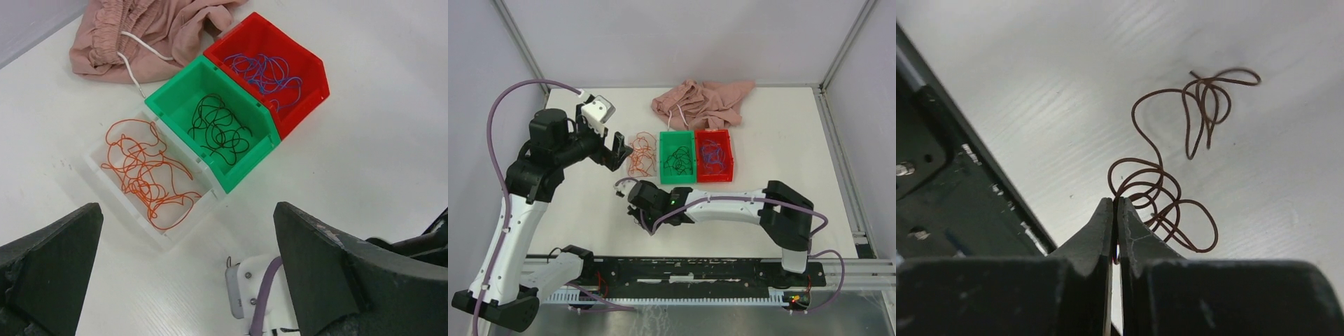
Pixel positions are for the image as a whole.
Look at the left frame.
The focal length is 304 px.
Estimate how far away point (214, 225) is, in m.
0.47
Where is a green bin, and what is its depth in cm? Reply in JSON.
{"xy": [253, 157], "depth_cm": 45.6}
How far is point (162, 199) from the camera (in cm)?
47.5
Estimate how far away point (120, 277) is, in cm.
44.8
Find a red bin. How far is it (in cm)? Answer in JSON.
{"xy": [302, 63], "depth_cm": 47.7}
